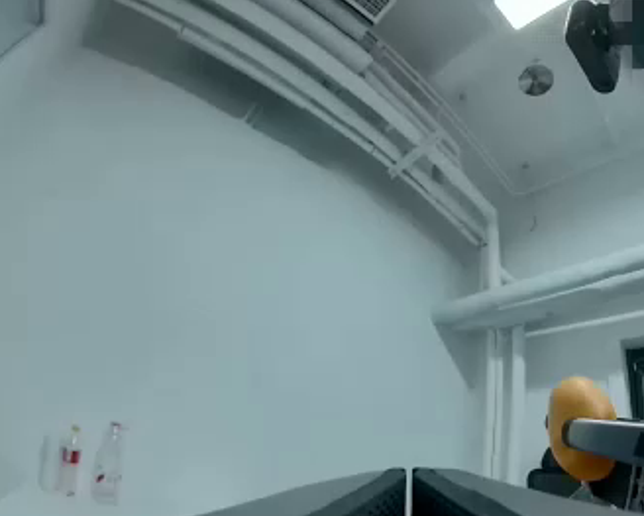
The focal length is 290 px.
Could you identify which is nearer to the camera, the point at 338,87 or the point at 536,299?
the point at 536,299

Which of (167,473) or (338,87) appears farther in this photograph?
(338,87)

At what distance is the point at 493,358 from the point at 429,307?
608mm

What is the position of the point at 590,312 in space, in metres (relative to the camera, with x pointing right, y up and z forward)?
(1.735, -0.288, 1.411)

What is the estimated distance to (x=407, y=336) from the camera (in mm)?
1847

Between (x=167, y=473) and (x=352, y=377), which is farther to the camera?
(x=352, y=377)

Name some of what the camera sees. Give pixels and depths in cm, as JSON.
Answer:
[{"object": "potato", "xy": [570, 399], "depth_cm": 16.9}]

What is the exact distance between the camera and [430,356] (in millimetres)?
1892

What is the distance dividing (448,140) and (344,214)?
2.830 feet

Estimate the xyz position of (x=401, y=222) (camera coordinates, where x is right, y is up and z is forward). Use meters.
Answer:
(0.587, 0.280, 2.215)

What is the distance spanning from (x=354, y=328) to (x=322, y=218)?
0.69 metres

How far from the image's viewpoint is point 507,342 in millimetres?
1748

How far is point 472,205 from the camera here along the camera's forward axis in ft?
7.08

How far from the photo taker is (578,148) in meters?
1.81

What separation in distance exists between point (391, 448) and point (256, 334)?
3.356 feet

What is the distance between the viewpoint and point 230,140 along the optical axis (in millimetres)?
1713

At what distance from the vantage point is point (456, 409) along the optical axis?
1827mm

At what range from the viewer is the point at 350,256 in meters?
1.85
